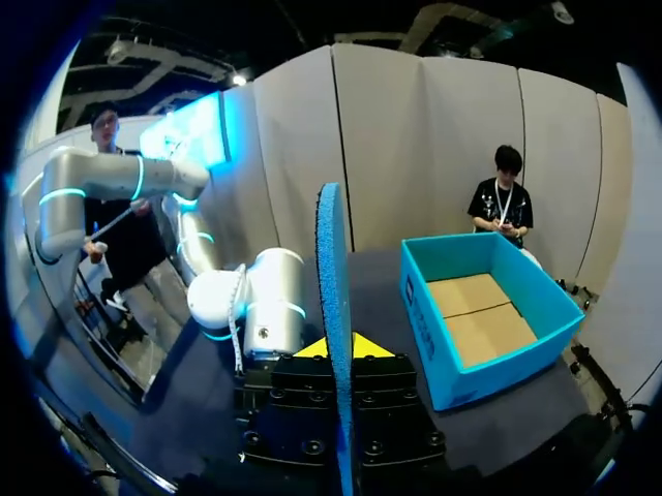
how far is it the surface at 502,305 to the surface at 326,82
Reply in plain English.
About 149.9 cm, straight-line.
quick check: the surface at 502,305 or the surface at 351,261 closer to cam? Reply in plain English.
Going with the surface at 502,305.
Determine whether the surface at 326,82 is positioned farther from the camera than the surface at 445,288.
yes
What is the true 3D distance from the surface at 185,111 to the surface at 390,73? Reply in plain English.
Roughly 168.9 cm in a straight line.
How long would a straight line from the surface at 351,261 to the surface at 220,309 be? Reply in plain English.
It comes to 50.0 cm.
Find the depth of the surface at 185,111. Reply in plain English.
117.9 cm, roughly.
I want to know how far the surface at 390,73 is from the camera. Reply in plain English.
111.2 cm, roughly.
